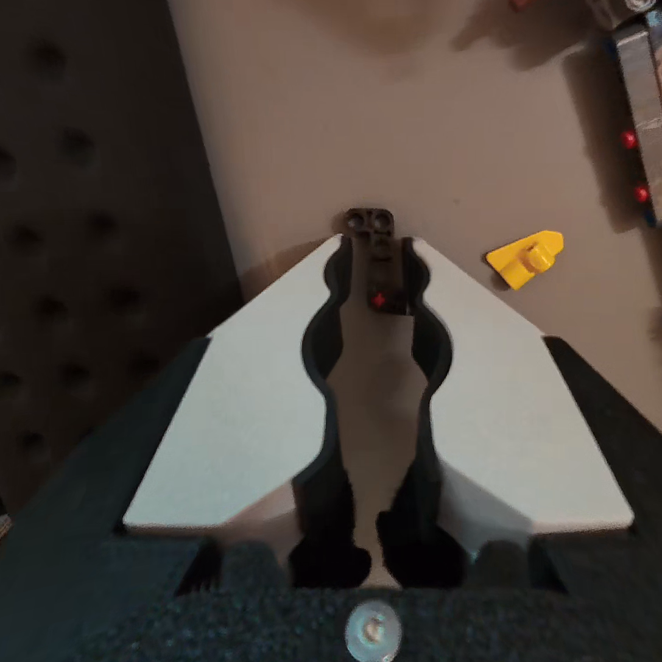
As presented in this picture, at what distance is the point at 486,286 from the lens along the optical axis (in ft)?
0.51

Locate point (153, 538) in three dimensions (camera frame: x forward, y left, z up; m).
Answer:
(0.068, 0.022, -0.026)

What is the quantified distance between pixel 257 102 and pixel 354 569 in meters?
0.17

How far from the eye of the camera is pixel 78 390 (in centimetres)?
16.4

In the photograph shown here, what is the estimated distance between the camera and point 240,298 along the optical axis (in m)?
0.16

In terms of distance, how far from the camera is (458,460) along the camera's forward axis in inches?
2.81

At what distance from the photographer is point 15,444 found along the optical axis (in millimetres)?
175

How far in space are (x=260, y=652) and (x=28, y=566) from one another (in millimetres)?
33

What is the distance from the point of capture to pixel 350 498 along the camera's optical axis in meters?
0.19

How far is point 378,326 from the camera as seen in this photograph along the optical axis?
0.17 meters

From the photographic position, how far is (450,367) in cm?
8.7

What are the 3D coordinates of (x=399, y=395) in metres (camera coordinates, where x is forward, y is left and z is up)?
(0.174, -0.025, -0.022)

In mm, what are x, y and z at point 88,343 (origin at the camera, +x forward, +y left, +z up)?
(158, 72, -2)

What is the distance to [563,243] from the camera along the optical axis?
0.14m
